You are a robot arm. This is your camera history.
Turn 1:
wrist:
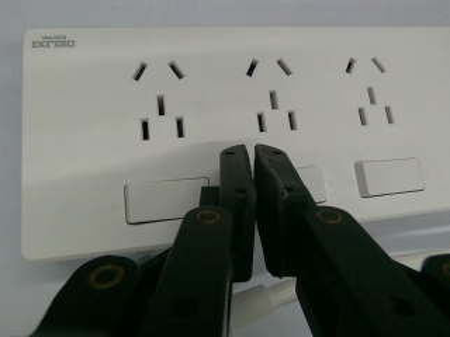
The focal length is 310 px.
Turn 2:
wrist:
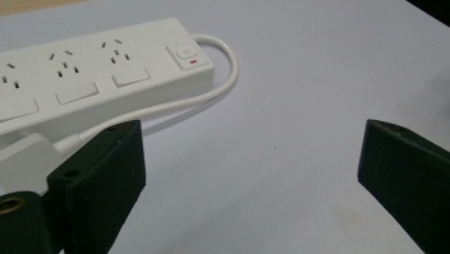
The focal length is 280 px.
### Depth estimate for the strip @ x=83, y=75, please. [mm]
237

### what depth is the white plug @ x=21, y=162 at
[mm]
179

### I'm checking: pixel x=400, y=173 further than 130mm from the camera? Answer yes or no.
no

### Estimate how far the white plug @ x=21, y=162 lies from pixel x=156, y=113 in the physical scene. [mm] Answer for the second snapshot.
97

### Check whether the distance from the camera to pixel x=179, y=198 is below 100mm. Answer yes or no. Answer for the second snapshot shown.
no

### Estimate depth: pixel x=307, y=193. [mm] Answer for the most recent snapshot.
224

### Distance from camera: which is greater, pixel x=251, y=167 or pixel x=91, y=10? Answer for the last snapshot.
pixel x=91, y=10

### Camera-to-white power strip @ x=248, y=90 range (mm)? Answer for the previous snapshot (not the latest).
121

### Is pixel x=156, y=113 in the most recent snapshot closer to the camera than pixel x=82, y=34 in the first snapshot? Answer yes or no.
no

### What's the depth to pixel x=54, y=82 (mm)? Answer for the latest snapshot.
228

